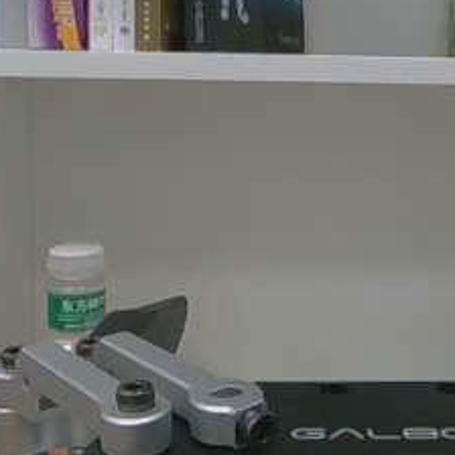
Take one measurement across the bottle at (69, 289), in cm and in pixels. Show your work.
Real size ≈ 3.9 cm
Endpoints: (47, 289), (104, 289)
Size in pixels = 104 - 47 = 57 px
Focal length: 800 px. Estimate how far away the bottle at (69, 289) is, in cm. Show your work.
Depth = focal length × real size / size in pixels = 800 × 3.9 / 57 = 54.7 cm
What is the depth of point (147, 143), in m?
0.77
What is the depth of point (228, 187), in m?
0.77
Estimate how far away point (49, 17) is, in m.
0.58
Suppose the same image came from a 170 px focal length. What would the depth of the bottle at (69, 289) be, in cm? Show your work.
Depth = focal length × real size / size in pixels = 170 × 3.9 / 57 = 11.6 cm
